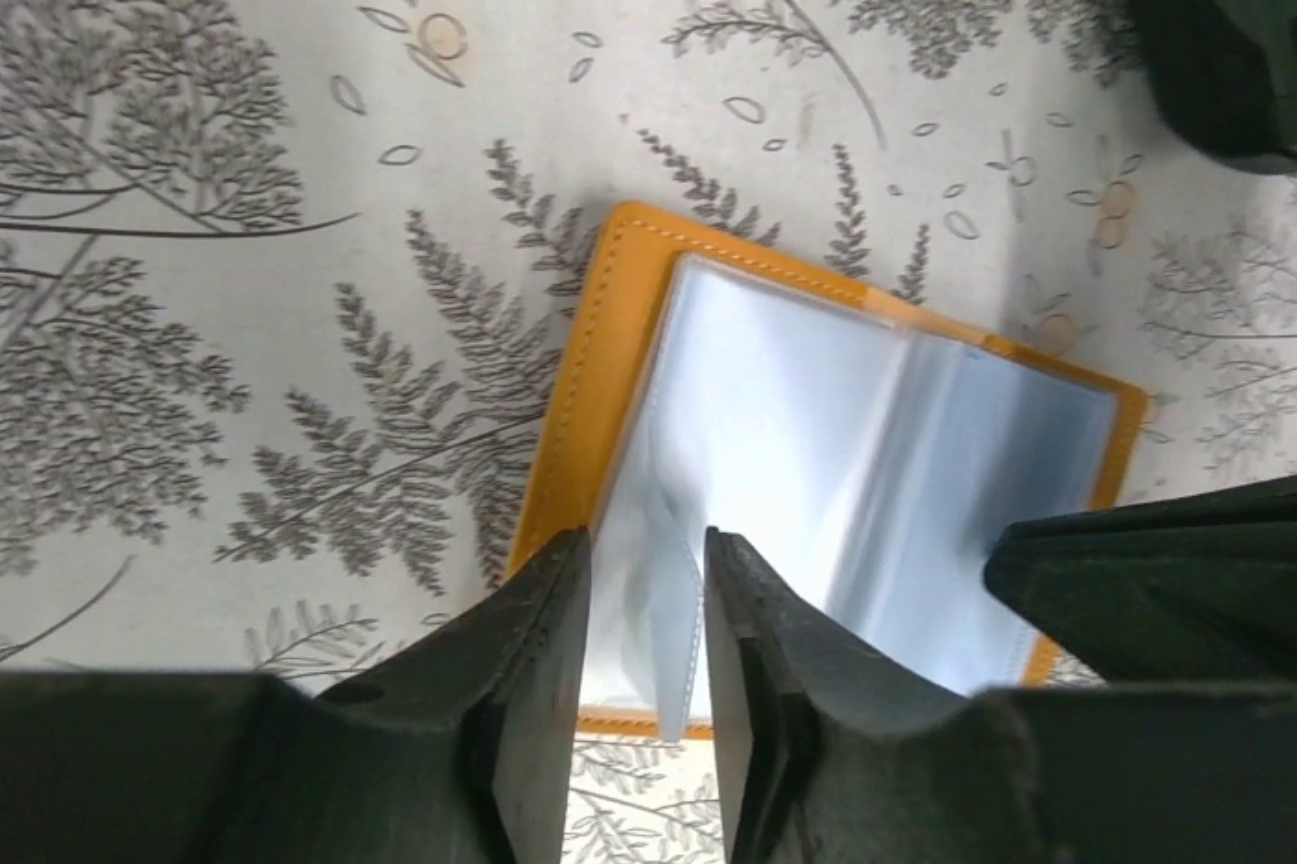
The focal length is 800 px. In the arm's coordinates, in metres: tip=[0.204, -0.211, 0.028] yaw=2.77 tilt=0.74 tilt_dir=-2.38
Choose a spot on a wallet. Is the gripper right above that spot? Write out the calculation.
Wallet: at (791, 413)
Going straight down, the gripper lands at: (622, 525)
Error right in the picture ≈ 0.038 m
Error up in the picture ≈ 0.022 m
Picture right, in the arm's axes = (cos(yaw), sin(yaw)) = (cos(2.77), sin(2.77)) = (-0.932, 0.363)
Picture up, in the arm's axes = (-sin(yaw), cos(yaw)) = (-0.363, -0.932)
Move = error right × picture right + error up × picture up = 0.038 × (-0.932, 0.363) + 0.022 × (-0.363, -0.932) = (-0.043, -0.007) m
Goal = tip + move = (0.204, -0.211) + (-0.043, -0.007) = (0.161, -0.218) m
Distance to move = √((-0.043)² + (-0.007)²) = 0.044 m
Lined up (within 0.02 m)? 0.044 ≥ 0.02, so no
